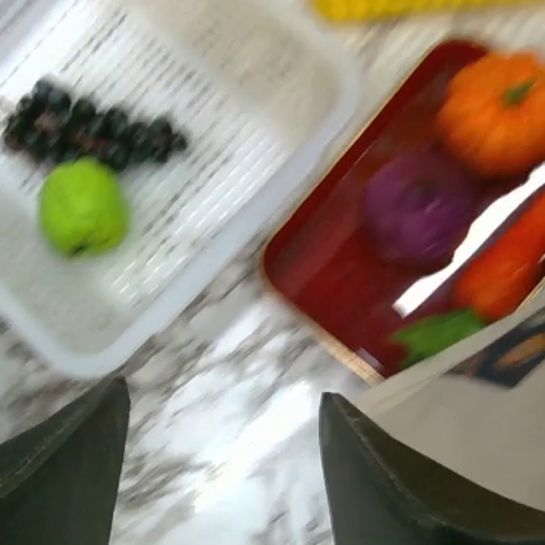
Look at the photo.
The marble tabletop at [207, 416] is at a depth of 43.9 centimetres.
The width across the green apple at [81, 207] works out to 6.3 centimetres.
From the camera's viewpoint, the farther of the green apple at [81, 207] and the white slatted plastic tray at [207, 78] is the white slatted plastic tray.
